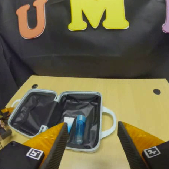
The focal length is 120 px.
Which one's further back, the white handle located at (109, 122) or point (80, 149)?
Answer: Of the white handle located at (109, 122) and point (80, 149), the one sitting further away is the white handle located at (109, 122).
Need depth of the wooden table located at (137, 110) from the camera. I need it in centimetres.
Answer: Measured from the camera, the wooden table located at (137, 110) is 54 cm away.
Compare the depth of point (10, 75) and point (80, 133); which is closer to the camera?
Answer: Out of point (10, 75) and point (80, 133), closest to the camera is point (80, 133).
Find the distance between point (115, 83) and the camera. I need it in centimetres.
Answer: Point (115, 83) appears at a camera distance of 74 cm.
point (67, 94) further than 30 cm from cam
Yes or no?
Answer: yes
